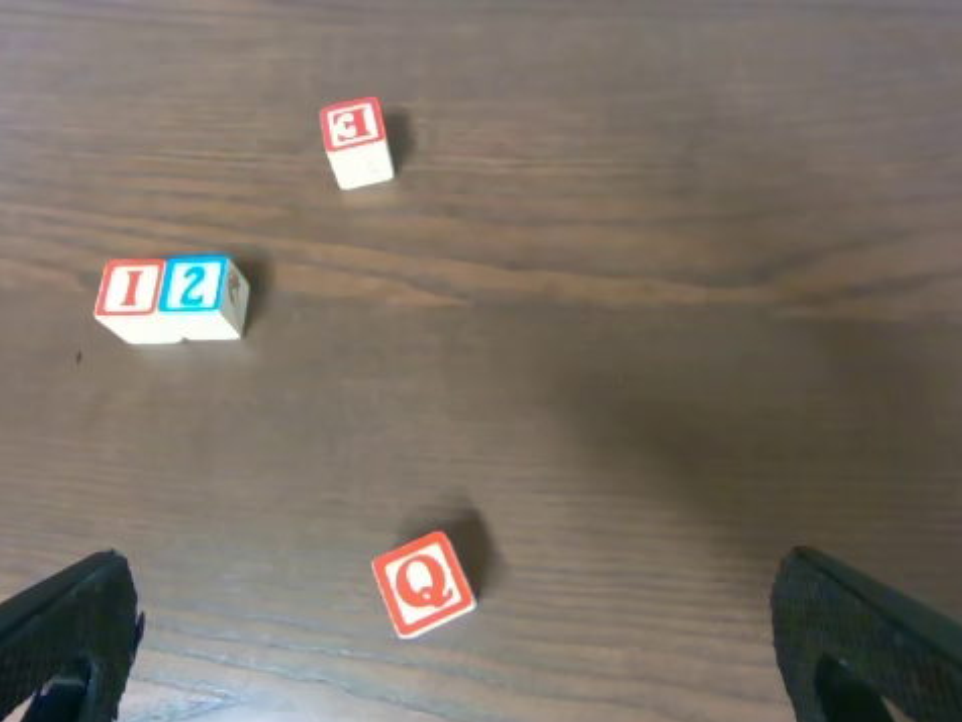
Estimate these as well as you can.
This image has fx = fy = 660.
Compute the left/right, up/down and forward/back components of the move to the cube seen at [354, 130], in the hand frame. Measure in cm. Leave out the unit. Count left and down and forward as positive.
[+4.6, -4.0, +27.1]
